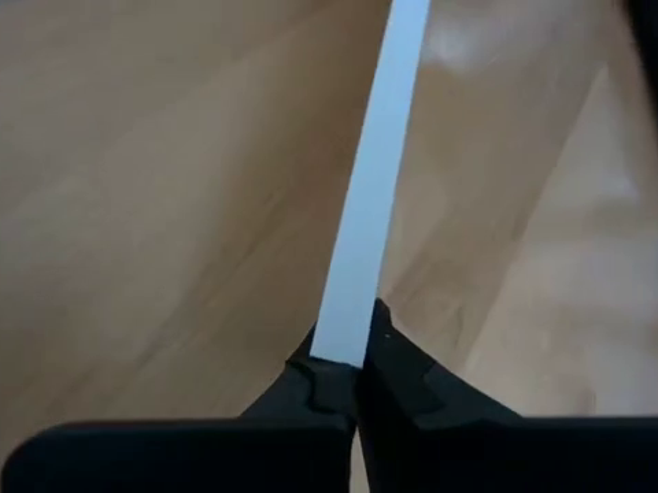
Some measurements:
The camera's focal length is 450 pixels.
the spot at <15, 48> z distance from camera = 3.4 inches
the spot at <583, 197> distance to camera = 9.3 inches
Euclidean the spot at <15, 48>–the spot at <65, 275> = 1.8 inches
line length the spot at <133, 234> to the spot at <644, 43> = 16.7 inches
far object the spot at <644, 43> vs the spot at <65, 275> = The spot at <644, 43>
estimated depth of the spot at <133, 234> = 3.7 inches
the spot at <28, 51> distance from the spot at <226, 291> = 2.5 inches
